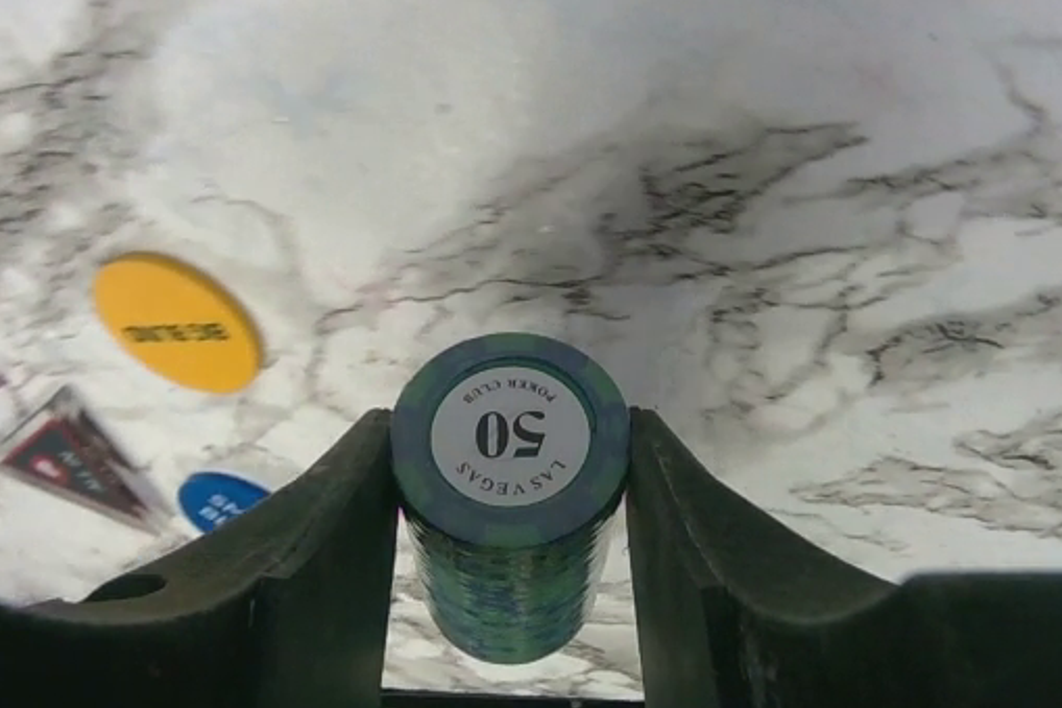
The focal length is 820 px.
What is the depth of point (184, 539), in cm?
31.9
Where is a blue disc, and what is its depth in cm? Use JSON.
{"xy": [215, 496], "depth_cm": 27.8}
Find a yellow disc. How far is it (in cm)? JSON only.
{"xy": [167, 314], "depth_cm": 21.5}
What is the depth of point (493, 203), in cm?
16.7
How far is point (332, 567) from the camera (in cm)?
8.2
